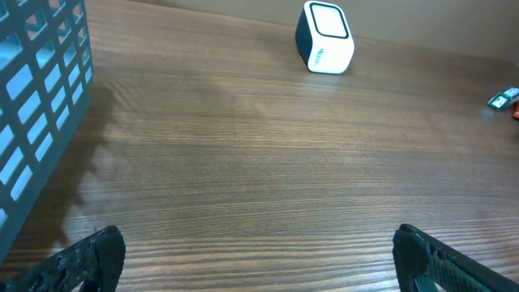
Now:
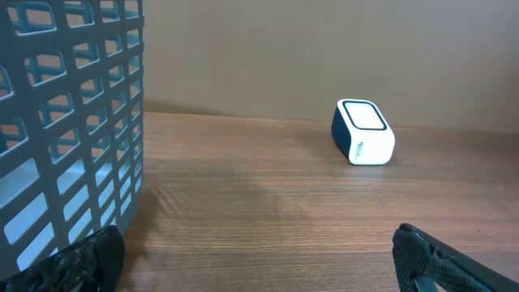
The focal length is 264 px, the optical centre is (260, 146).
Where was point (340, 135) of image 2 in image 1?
[303, 39]
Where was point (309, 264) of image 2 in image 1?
[258, 155]
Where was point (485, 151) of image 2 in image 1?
[432, 69]
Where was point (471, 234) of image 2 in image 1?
[397, 137]
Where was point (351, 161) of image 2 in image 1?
[310, 67]
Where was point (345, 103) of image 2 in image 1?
[312, 5]
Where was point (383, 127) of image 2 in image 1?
[346, 36]
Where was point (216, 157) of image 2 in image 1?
[174, 54]
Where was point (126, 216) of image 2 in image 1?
[80, 107]
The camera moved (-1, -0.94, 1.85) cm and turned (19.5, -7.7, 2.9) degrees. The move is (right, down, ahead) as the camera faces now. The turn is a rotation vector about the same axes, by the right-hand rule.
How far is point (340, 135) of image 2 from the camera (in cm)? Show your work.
In image 1: (303, 39)
Lens distortion: small
With the camera's turn undone = (303, 39) rotated by (-19.5, 7.7, -2.9) degrees = (333, 130)
Disparity in x = 333 − 340 = -7 px, too small to triangulate
Depth by eye ≈ 51.7 cm
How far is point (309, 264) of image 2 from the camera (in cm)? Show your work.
In image 1: (258, 155)
Lens distortion: small
With the camera's turn undone = (258, 155) rotated by (-19.5, 7.7, -2.9) degrees = (298, 249)
Disparity in y = 249 − 264 = -15 px
Pixels from centre = 249 − 146 = 103 px
Depth = (focal length × move down − pixels from centre × move ahead) / disparity = (264 × (-0.94) − 103 × 1.85) / (-15) = (-248.16 − 190.55) / (-15) = -438.71 / (-15) = 29.2 cm
